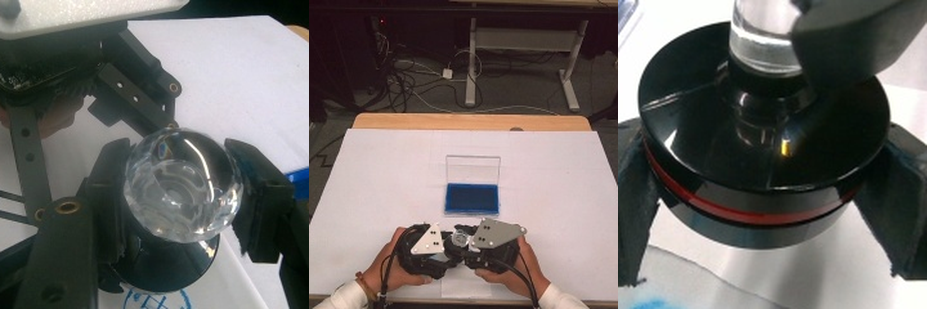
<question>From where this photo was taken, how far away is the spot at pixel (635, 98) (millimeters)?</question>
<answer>170 millimetres</answer>
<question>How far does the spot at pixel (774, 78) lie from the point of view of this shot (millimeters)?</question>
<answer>75 millimetres</answer>
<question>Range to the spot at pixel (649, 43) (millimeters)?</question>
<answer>188 millimetres</answer>
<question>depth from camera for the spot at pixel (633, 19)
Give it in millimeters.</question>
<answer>197 millimetres</answer>
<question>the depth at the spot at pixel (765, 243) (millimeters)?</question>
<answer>83 millimetres</answer>
